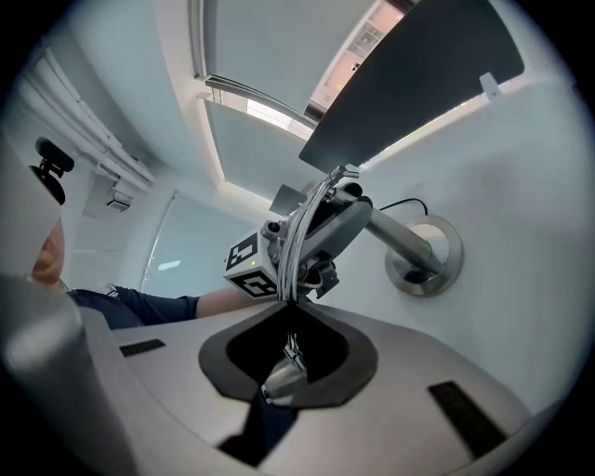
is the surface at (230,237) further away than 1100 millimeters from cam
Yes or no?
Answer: yes
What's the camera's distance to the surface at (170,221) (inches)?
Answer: 65.7 inches
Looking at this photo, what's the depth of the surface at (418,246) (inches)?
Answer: 6.6 inches
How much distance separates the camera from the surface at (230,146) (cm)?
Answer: 106.3 centimeters
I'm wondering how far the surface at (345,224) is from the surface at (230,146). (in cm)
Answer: 136.1 centimeters
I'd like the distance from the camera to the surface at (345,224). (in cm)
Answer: 14.0 centimeters
